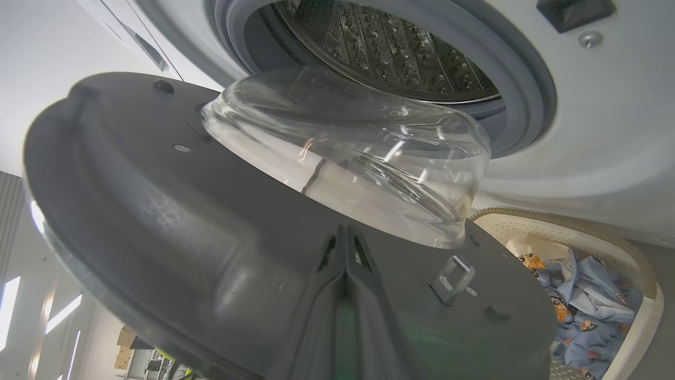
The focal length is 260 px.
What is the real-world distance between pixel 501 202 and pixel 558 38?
1.360 ft

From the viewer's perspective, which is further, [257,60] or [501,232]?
[501,232]

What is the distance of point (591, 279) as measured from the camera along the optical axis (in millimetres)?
358

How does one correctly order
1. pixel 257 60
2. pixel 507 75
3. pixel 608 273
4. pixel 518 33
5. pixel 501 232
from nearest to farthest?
pixel 518 33, pixel 507 75, pixel 257 60, pixel 608 273, pixel 501 232

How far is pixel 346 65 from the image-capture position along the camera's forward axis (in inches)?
16.31

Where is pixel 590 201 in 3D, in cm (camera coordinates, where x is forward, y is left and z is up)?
(28.5, -28.4, -1.0)

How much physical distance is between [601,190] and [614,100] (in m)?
0.16

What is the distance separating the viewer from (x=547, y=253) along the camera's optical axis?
407mm

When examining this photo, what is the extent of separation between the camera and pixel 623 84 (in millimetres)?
121

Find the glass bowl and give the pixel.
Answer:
(342, 153)

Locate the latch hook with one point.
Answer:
[453,277]

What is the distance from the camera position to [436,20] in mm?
129

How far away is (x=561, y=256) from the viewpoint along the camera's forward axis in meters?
0.39

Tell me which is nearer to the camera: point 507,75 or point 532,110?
point 507,75

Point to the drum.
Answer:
(400, 53)

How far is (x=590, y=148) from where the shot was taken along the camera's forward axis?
19.9 cm

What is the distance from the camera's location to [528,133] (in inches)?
8.55

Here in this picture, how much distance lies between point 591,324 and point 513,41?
0.39 m

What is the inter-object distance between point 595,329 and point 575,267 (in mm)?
99

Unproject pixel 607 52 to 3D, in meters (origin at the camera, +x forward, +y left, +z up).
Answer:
(0.108, -0.119, 0.062)
